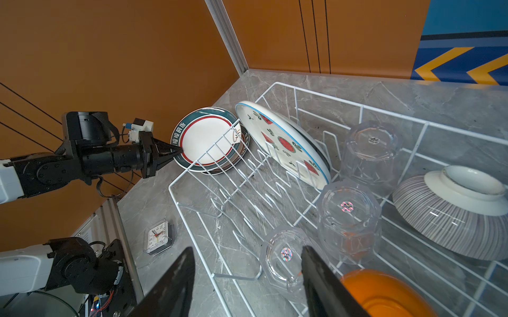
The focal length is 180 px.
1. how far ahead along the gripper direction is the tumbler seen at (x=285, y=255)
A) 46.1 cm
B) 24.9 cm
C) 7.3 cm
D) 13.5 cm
C
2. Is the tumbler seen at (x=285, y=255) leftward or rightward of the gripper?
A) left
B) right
B
